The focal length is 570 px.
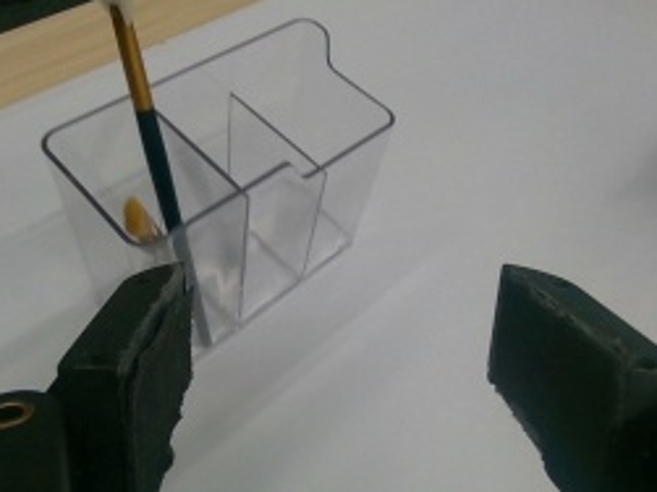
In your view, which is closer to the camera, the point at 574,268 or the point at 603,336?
the point at 603,336

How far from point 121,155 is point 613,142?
32.8 cm

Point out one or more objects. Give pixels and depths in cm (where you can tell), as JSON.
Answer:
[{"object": "brush", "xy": [145, 140], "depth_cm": 20.7}, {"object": "clear organizer", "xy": [263, 192]}]

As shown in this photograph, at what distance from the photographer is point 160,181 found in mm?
216

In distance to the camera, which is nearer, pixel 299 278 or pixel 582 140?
pixel 299 278

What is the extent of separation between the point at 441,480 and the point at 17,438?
216 millimetres

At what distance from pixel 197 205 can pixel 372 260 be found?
11.4 cm

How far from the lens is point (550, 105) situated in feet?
1.344

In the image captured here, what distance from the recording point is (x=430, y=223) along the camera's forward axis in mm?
327

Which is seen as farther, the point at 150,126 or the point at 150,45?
the point at 150,45

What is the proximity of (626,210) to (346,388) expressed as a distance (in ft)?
0.721

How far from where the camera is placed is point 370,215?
1.062ft

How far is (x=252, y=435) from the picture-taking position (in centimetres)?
23.9

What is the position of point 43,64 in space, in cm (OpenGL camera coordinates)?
(-19.9, 12.6, -38.7)

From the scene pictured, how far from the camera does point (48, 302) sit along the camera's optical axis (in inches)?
10.20

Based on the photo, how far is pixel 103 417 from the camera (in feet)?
0.218

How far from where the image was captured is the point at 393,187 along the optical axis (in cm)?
33.9

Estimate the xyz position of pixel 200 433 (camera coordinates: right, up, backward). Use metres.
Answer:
(-0.055, -0.080, -0.236)
